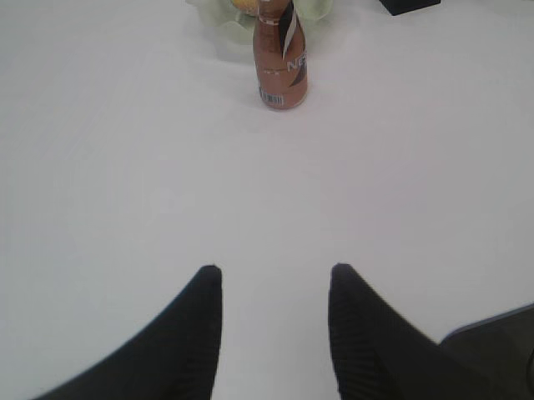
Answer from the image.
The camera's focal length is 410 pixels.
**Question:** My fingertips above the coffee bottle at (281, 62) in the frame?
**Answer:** No.

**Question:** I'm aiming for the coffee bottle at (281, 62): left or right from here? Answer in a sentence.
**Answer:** In this image, the coffee bottle at (281, 62) sits on the gripper's right.

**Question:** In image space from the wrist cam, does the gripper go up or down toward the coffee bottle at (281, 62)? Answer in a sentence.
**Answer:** To point right at the coffee bottle at (281, 62), the image-frame shift for the gripper is up.

